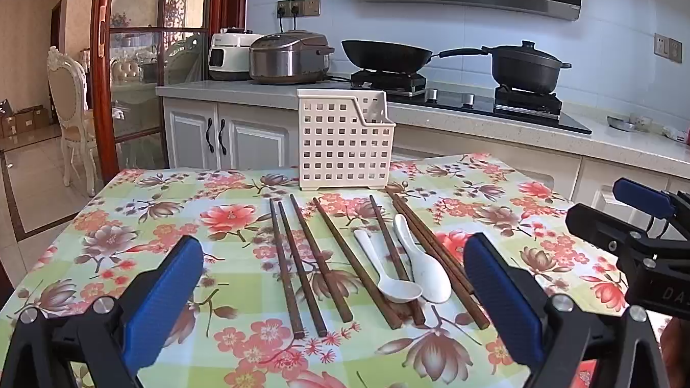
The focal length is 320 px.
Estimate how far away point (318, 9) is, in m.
1.401
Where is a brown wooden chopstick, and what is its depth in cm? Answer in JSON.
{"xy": [384, 308], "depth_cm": 24.6}
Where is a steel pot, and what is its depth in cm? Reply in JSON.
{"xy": [523, 68], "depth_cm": 74.9}
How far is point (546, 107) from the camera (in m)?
0.744
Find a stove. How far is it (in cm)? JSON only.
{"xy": [514, 105], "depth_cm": 79.1}
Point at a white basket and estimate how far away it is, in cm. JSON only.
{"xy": [344, 128], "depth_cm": 45.8}
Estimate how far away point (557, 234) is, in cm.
35.0
